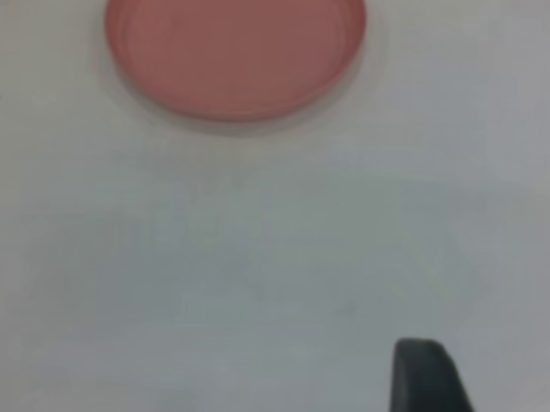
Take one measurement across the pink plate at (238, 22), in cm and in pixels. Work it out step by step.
True size ≈ 20.3 cm
Opposite edges: (105, 23), (365, 23)
Apparent size = 365 − 105 = 260 px
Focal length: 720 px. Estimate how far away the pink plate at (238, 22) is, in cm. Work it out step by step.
Distance from the camera = focal length × true size / apparent size = 720 × 20.3 / 260 = 56.2 cm
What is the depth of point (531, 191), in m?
0.501
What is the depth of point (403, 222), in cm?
49.0
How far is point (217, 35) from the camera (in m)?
0.574
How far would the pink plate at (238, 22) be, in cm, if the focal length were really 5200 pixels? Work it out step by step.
Distance from the camera = focal length × true size / apparent size = 5200 × 20.3 / 260 = 406.0 cm
